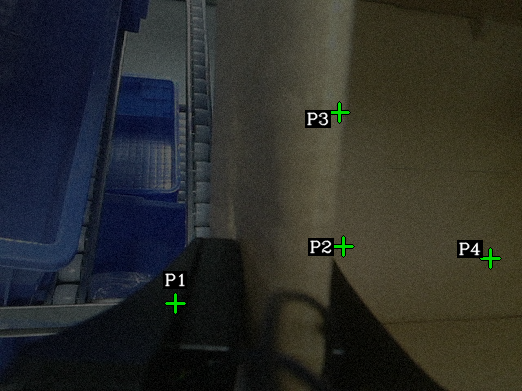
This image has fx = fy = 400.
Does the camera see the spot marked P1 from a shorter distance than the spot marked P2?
yes
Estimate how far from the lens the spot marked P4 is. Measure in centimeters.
35.9
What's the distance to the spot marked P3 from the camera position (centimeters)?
6.6
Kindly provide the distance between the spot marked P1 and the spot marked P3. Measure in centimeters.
4.8
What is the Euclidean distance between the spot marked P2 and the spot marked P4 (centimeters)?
14.1
